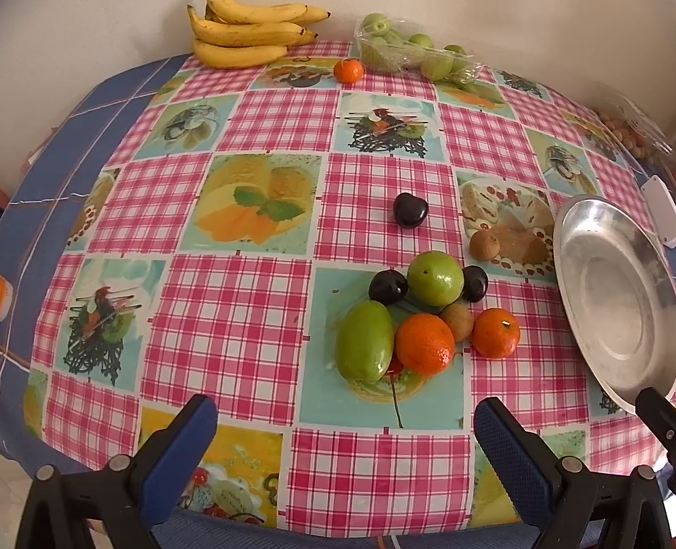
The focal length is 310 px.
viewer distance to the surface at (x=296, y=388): 20 centimetres
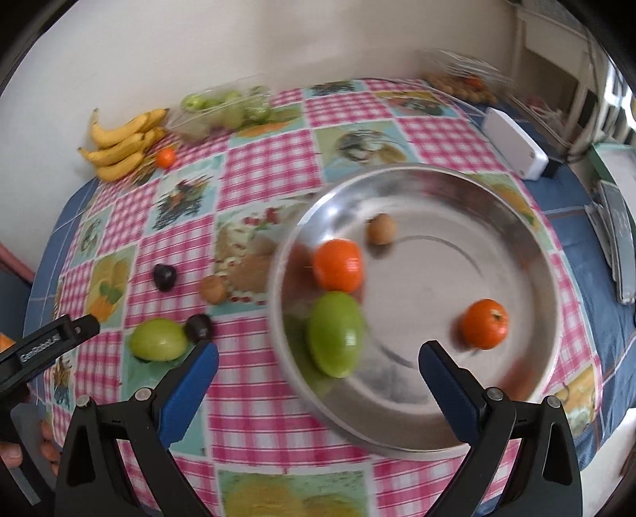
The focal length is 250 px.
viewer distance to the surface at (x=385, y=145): 26 centimetres
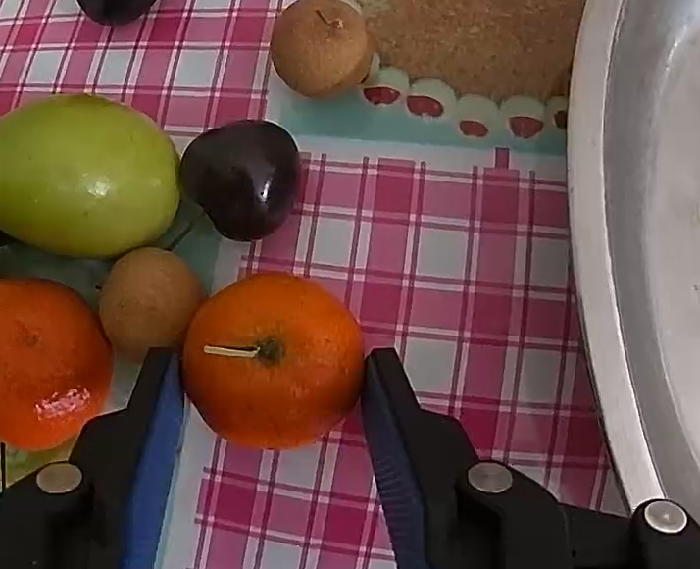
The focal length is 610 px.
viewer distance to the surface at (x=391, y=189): 15 centimetres
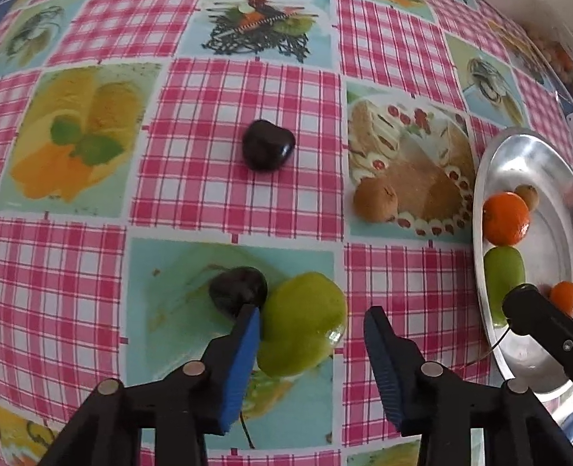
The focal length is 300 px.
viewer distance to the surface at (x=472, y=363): 17 centimetres
